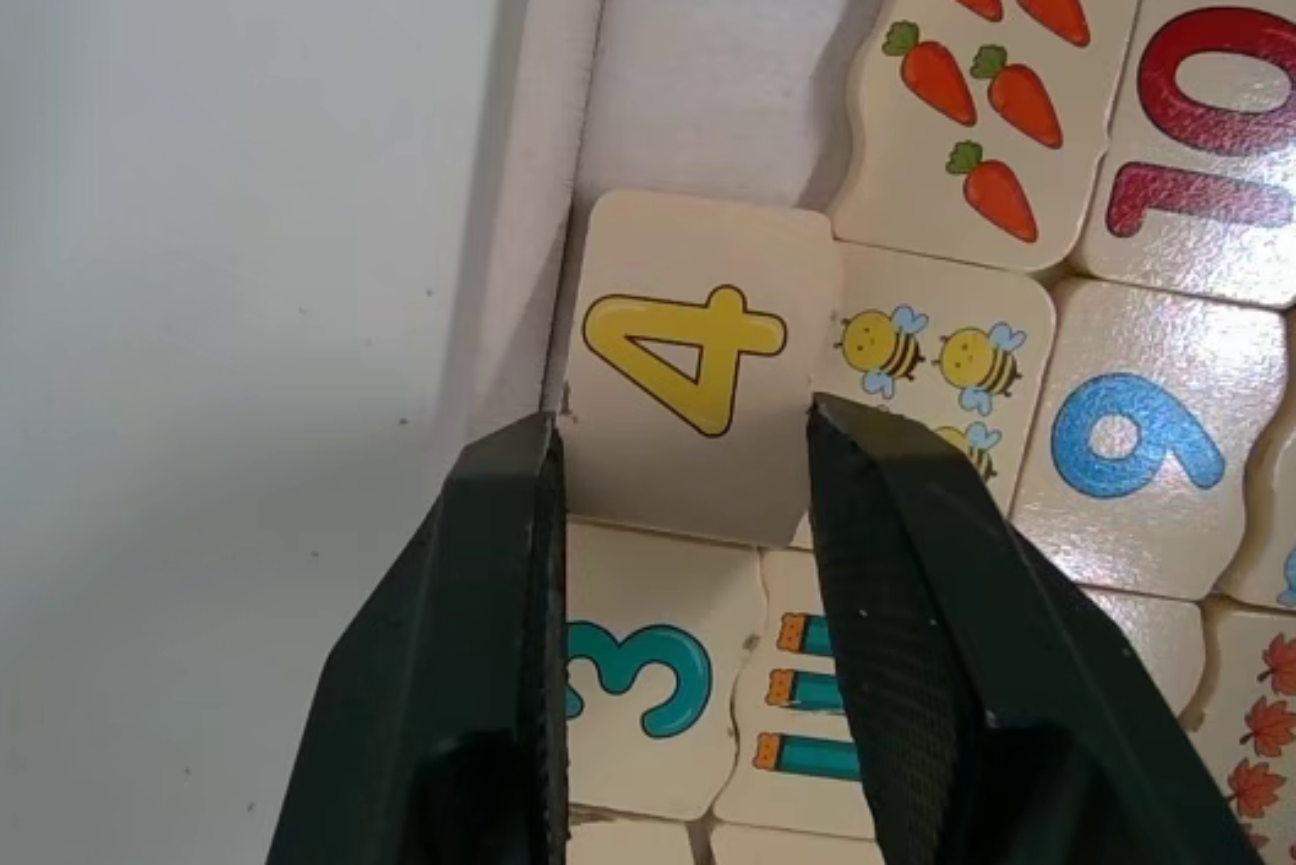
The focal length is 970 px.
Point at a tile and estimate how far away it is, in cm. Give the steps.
Location: (1162, 390)
Opposite edges: (1121, 588), (1177, 297)
Apparent span = √((1177 - 1121)² + (588 - 297)²) = 296 px
True span ≈ 3.5 cm
Depth = focal length × true span / apparent span = 970 × 3.5 / 296 = 11.5 cm
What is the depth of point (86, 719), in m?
0.12
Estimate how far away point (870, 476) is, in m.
0.08
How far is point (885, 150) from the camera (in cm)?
10.4
